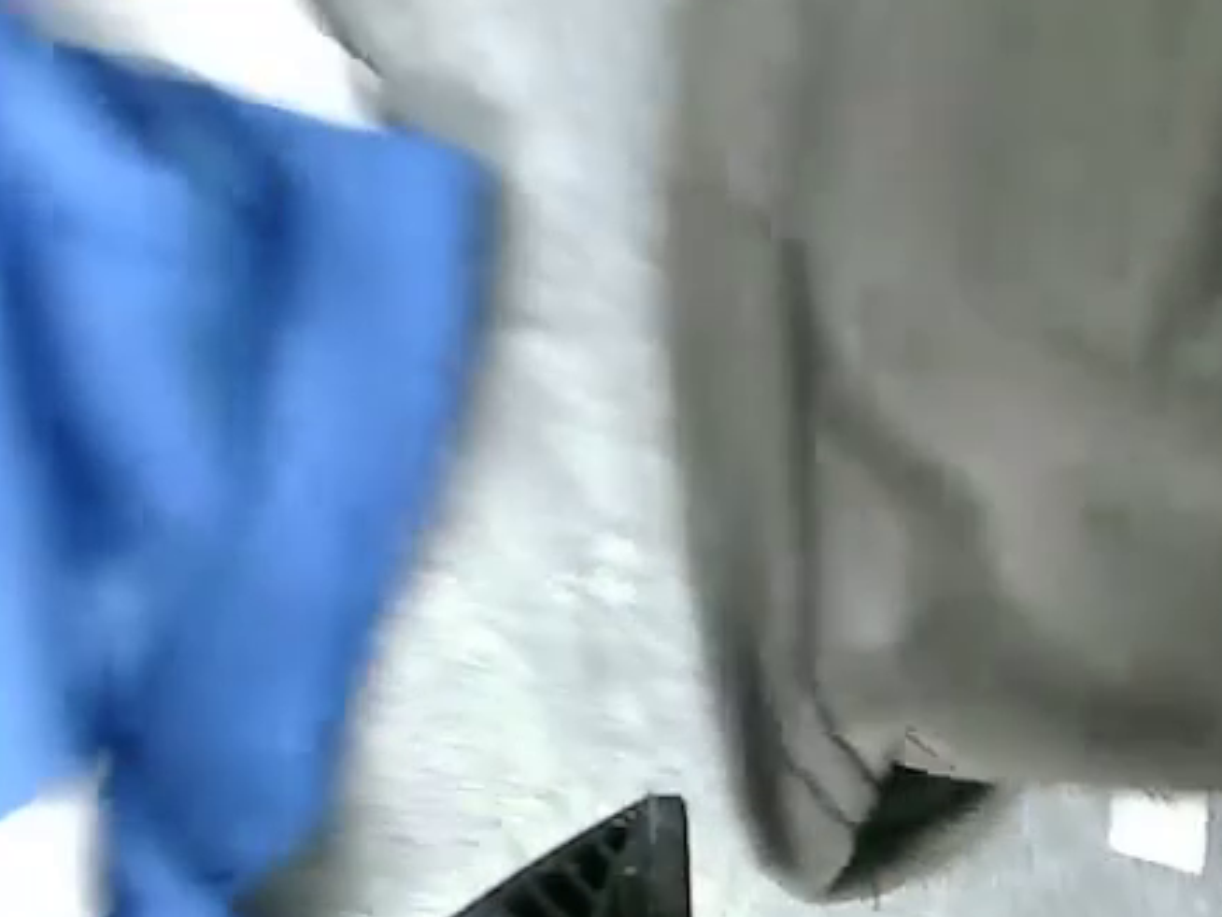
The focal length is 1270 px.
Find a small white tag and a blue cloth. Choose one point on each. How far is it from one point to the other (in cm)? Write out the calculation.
Small white tag: at (1158, 831), depth ≈ 21.8 cm
Blue cloth: at (175, 312), depth ≈ 13.6 cm
Gap across the image ≈ 14.8 cm
Depth gap = 21.8 - 13.6 = 8.2 cm
Straight-line distance = √(gap across the image² + depth gap²) = √(14.8² + 8.2²) = 16.9 cm
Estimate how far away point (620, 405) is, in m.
0.183
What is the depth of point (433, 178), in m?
0.154
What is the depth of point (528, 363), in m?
0.180
